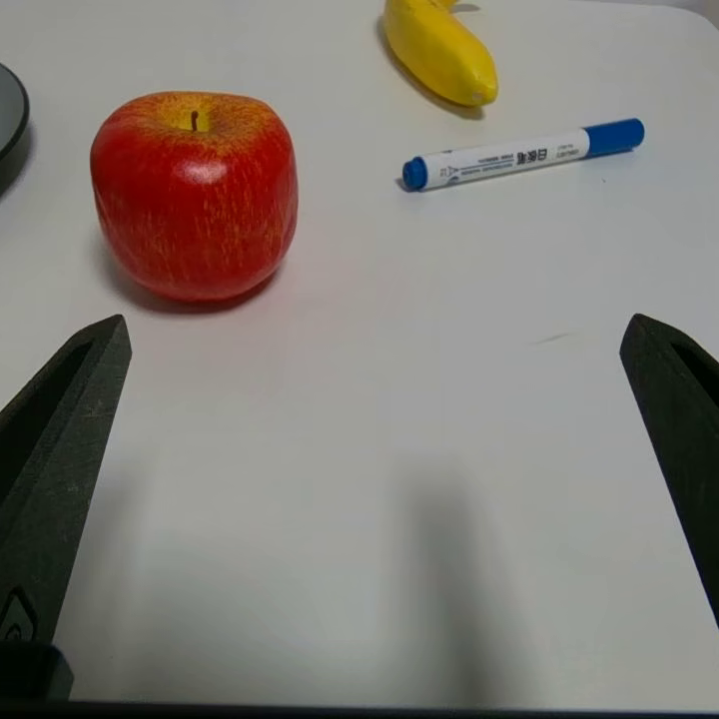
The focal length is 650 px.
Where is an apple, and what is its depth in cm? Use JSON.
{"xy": [195, 186], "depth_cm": 21.6}
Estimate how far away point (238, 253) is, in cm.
23.3
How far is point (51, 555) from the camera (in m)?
0.091
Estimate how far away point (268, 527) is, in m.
0.196
